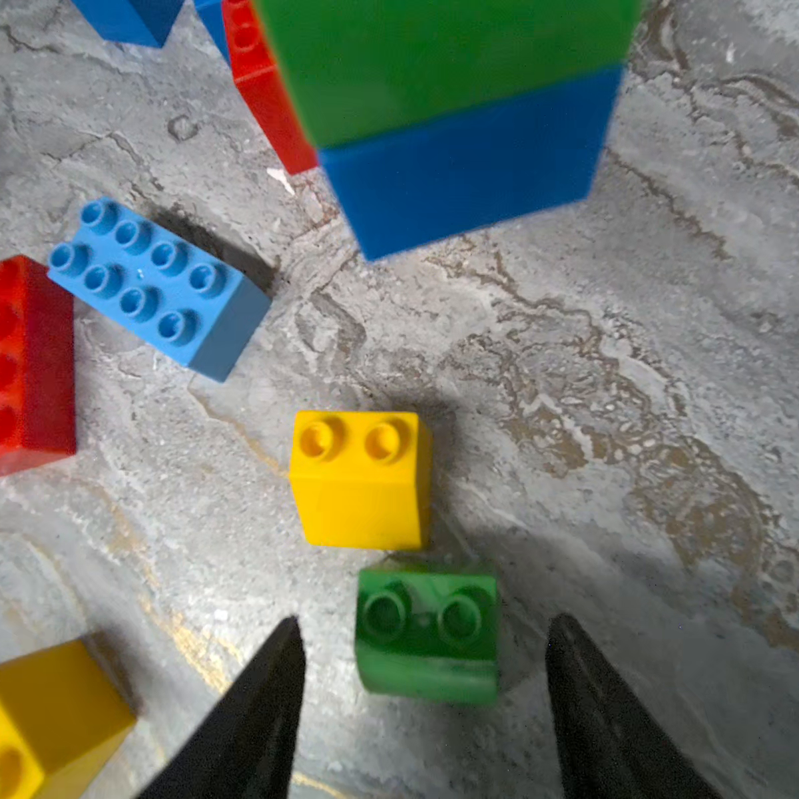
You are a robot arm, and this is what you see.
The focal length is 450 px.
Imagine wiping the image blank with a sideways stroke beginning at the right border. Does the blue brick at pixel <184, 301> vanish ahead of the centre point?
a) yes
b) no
b) no
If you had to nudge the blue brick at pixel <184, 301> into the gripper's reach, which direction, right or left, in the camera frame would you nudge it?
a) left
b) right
b) right
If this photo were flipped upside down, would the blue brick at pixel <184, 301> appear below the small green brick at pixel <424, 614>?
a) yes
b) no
a) yes
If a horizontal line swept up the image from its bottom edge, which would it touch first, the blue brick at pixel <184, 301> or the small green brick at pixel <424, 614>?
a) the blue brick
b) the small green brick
b) the small green brick
